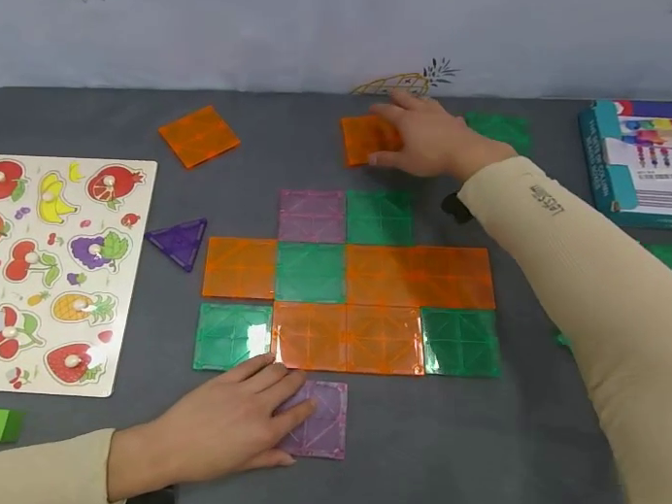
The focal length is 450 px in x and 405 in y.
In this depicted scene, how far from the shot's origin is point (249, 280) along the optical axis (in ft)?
1.512

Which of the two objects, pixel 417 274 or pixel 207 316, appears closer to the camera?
pixel 207 316

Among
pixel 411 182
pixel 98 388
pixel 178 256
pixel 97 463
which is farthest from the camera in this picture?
pixel 411 182

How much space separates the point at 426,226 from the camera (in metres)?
0.520

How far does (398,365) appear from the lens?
445 millimetres

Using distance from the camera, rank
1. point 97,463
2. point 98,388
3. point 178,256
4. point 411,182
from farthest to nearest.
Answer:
1. point 411,182
2. point 178,256
3. point 98,388
4. point 97,463

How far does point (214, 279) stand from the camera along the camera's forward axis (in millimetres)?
456

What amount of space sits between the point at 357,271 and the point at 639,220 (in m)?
0.302

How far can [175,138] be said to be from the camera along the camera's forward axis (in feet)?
1.736

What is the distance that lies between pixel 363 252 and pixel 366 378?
0.490 feet

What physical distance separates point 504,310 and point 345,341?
0.554 ft

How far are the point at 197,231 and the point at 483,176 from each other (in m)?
0.290

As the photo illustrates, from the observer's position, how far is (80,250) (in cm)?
45.4

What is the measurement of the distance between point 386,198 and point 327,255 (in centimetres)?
10.7

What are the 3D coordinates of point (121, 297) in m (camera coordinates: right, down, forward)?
(-0.223, 0.053, 0.439)

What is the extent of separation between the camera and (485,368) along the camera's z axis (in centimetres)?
46.1

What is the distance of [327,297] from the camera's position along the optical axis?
465mm

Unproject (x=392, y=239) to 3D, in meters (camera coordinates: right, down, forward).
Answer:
(0.061, -0.015, 0.509)

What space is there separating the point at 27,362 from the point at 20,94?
397 mm

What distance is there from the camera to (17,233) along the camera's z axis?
17.79 inches

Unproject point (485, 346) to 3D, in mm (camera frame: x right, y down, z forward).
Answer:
(146, 105, 469)

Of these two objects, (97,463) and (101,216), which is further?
(101,216)

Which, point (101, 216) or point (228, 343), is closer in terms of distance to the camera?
point (228, 343)
